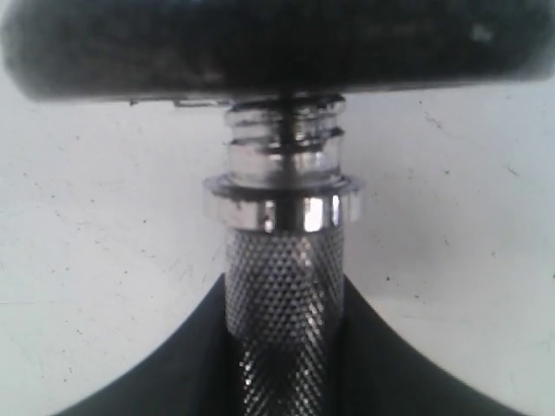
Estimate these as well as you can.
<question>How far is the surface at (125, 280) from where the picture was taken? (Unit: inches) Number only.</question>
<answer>6.4</answer>
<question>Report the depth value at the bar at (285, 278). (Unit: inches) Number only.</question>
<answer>3.2</answer>
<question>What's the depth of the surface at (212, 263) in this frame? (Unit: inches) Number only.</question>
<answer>6.1</answer>
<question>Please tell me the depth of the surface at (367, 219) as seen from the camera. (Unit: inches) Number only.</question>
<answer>5.7</answer>
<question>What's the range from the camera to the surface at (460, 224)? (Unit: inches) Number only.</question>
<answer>5.5</answer>
